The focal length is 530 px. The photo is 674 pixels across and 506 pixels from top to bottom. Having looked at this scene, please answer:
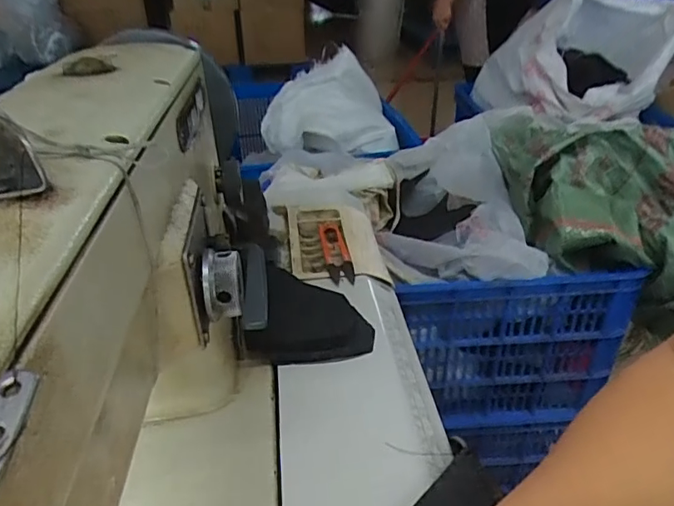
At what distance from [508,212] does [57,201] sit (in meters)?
0.753

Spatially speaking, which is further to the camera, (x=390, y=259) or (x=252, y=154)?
(x=252, y=154)

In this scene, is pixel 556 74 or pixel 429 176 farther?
pixel 556 74

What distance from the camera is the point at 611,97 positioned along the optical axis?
1450 millimetres

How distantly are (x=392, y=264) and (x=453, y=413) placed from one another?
29.7cm

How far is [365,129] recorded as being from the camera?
1.429 meters

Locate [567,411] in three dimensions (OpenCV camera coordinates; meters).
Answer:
(0.384, 0.265, 0.882)

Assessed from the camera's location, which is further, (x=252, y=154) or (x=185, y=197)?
(x=252, y=154)

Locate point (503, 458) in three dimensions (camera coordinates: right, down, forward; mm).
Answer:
(303, 372, 960)

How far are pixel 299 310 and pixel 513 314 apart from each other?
44.4cm

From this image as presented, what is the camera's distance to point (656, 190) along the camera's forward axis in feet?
2.594

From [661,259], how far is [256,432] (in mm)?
628

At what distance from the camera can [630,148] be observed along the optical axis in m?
0.760

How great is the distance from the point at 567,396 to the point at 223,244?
0.750 meters

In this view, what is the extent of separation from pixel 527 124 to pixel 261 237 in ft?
2.132

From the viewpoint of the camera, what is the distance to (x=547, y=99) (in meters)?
1.423

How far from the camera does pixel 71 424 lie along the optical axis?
5.62 inches

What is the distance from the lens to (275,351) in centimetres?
42.0

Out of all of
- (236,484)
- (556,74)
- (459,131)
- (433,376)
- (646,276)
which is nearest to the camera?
(236,484)

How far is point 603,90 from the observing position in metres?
1.464

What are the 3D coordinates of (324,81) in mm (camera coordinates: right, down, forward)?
(-34, -479, 1479)

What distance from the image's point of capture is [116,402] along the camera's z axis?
200 millimetres

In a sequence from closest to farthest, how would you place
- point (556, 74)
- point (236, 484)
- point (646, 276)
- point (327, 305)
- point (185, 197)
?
1. point (185, 197)
2. point (236, 484)
3. point (327, 305)
4. point (646, 276)
5. point (556, 74)
